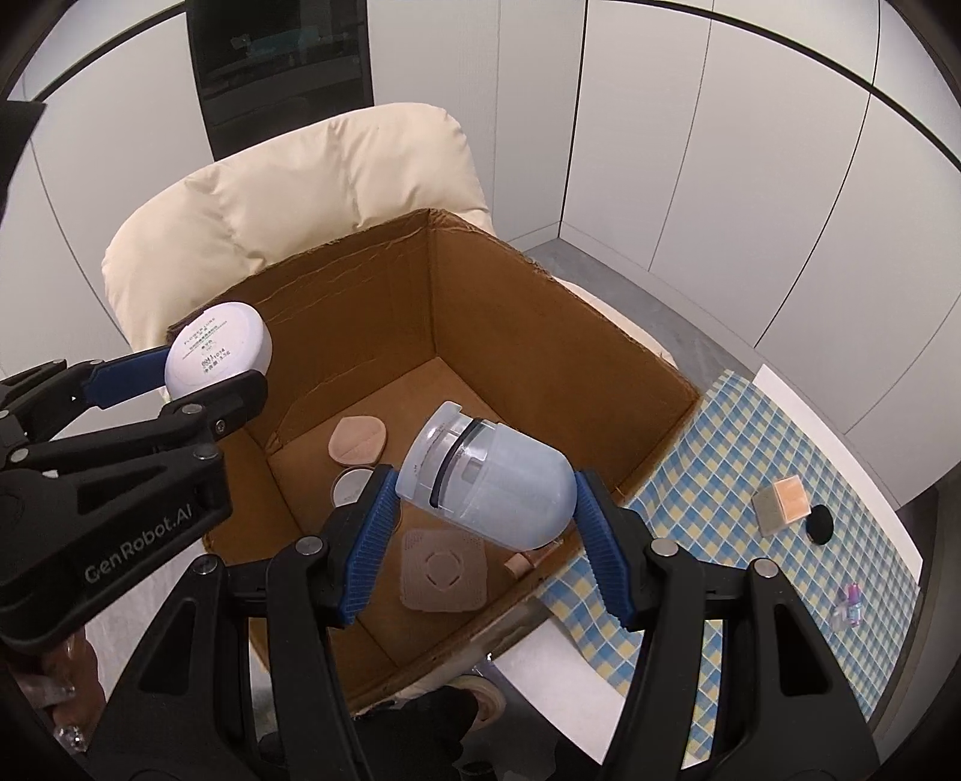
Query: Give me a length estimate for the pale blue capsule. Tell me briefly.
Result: Roughly 55 mm.
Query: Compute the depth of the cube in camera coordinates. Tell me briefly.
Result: Roughly 289 mm.
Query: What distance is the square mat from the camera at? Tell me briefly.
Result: I'd say 326 mm.
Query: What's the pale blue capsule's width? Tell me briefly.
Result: Just about 35 mm.
